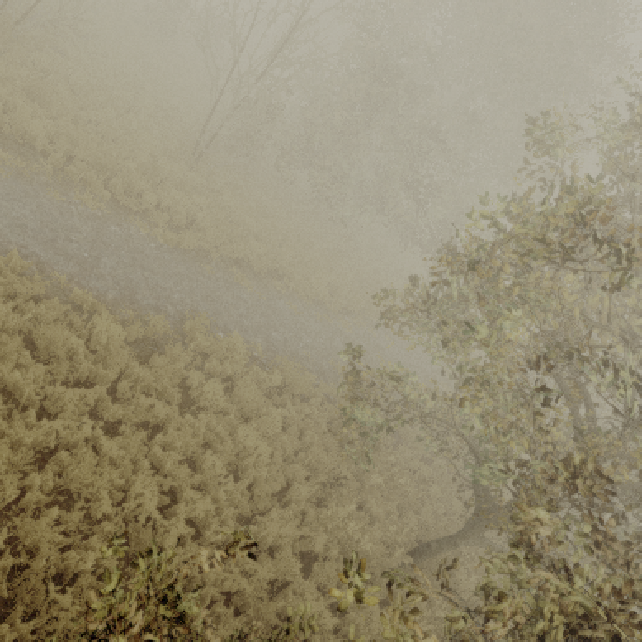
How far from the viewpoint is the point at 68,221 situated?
35.9ft

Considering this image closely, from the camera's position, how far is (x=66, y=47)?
16.1 metres

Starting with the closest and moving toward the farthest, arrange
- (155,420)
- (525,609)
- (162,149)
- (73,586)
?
(525,609) → (73,586) → (155,420) → (162,149)

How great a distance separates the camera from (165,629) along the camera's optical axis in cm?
402

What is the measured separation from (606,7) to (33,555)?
2280 cm

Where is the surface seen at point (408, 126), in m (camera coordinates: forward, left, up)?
(21.91, -3.56, 8.19)

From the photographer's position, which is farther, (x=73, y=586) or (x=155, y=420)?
(x=155, y=420)

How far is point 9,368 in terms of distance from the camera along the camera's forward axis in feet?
24.1

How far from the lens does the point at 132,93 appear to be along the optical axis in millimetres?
17339

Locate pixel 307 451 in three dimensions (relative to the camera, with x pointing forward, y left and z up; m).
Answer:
(11.47, 0.34, -2.71)

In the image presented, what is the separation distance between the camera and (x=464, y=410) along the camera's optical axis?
845 cm

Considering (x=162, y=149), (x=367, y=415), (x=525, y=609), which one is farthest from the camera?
(x=162, y=149)

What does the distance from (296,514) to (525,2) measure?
1957 centimetres

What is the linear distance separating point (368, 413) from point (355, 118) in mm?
13840

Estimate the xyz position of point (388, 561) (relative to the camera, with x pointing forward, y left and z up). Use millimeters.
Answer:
(11199, -1273, -4754)

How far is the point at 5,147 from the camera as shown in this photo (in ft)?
35.9

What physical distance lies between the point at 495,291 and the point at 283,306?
9.26m

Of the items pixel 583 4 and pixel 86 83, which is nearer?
pixel 86 83

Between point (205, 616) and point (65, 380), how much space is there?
4961 millimetres

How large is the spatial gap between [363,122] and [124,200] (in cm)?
999

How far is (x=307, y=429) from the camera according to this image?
40.5 ft

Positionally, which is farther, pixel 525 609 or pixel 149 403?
pixel 149 403

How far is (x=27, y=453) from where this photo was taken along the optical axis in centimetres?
716
